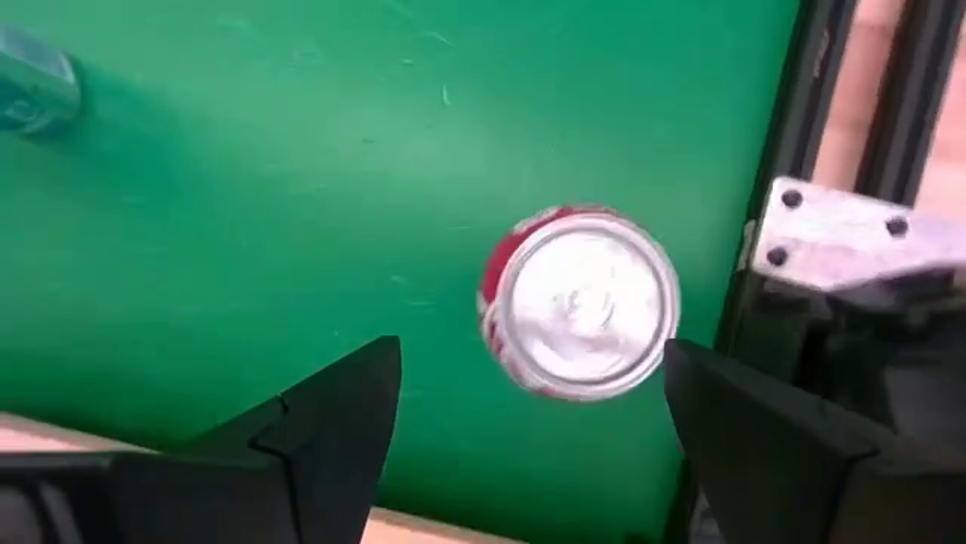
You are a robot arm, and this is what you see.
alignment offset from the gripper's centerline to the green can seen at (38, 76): left 235 mm and up 64 mm
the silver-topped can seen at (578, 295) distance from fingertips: 37 mm
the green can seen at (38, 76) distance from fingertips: 295 mm
